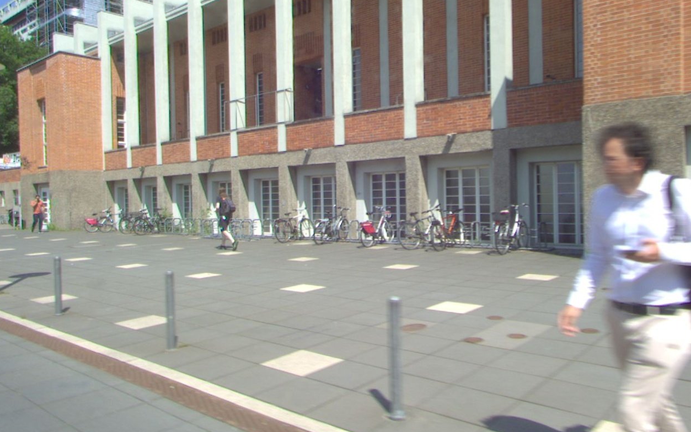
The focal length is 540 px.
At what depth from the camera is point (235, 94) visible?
22.3 meters

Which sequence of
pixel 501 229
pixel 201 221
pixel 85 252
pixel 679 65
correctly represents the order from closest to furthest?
pixel 679 65
pixel 501 229
pixel 85 252
pixel 201 221

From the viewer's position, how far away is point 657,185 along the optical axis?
244 centimetres

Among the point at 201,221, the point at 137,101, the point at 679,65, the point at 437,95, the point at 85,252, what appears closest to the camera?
the point at 679,65

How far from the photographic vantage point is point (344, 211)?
60.6 feet

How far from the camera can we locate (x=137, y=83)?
28331mm

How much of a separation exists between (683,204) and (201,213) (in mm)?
23484

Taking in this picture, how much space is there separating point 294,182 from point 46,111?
62.9ft

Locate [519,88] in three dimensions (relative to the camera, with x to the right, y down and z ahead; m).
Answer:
(4.61, -3.26, 14.06)

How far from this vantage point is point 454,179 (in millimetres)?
16593

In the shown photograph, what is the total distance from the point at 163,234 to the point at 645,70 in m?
19.2

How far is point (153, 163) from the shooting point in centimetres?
2688

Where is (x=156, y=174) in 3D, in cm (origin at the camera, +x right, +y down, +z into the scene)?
(-917, -197, 2675)

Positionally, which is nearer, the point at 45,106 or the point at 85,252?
the point at 85,252

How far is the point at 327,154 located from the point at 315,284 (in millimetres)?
9905

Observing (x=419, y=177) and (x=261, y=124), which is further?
(x=261, y=124)

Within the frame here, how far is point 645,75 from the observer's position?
10276 mm

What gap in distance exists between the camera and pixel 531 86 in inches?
652

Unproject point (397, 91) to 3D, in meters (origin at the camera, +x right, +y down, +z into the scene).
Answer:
(1.95, -4.46, 19.95)

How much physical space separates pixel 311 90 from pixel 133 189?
10.8 metres

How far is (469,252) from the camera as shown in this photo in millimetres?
13230

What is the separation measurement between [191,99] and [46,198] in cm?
1056

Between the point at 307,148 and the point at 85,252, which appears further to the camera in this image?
the point at 307,148
